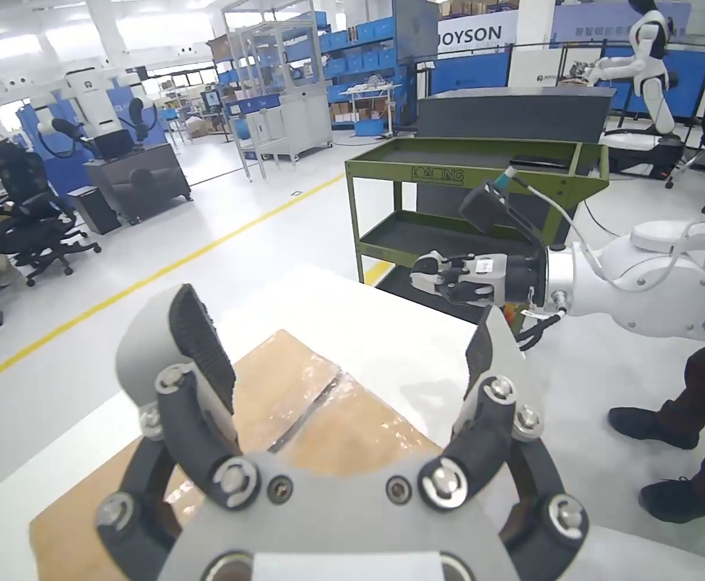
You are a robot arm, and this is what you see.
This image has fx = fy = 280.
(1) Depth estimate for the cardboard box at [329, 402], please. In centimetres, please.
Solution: 27.2 centimetres
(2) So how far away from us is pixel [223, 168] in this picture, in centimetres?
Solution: 423.8 centimetres
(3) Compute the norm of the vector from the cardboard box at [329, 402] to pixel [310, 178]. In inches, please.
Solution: 140.1 inches
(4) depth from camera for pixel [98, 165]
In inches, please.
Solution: 97.3 inches
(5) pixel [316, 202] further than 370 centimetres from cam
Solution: nope
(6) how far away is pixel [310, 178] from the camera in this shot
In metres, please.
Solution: 3.454 metres
